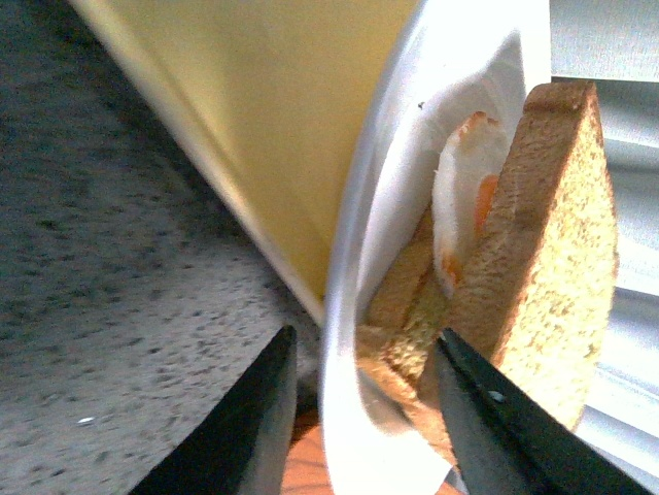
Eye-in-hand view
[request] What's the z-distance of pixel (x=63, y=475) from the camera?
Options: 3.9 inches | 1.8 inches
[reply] 3.9 inches
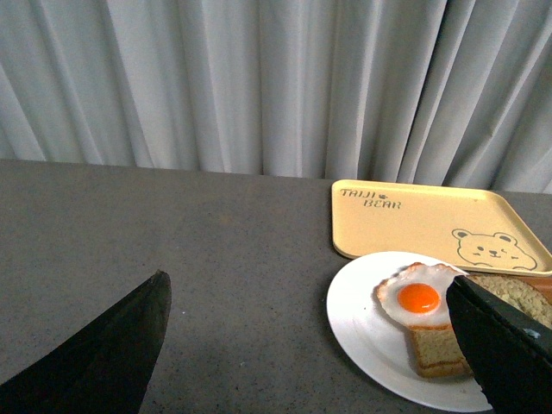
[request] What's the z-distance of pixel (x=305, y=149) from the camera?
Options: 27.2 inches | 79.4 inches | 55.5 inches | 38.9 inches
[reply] 27.2 inches
